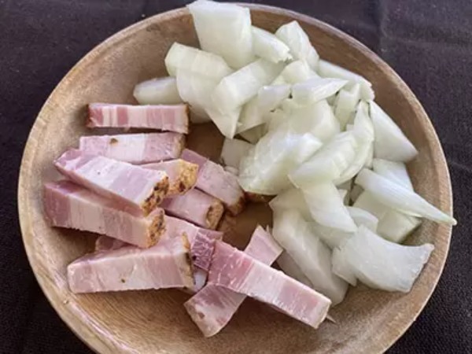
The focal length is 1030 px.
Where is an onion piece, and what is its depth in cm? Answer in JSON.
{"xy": [383, 261], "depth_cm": 41.3}
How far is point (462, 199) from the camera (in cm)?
48.4
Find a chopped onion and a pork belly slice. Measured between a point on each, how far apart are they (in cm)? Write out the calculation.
Chopped onion: at (400, 197), depth ≈ 42.6 cm
Pork belly slice: at (133, 268), depth ≈ 41.0 cm
Gap across the image ≈ 11.3 cm
Depth gap = 42.6 - 41.0 = 1.6 cm
Straight-line distance = √(gap across the image² + depth gap²) = √(11.3² + 1.6²) = 11.4 cm
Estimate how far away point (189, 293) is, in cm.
42.6
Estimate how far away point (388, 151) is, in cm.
45.4
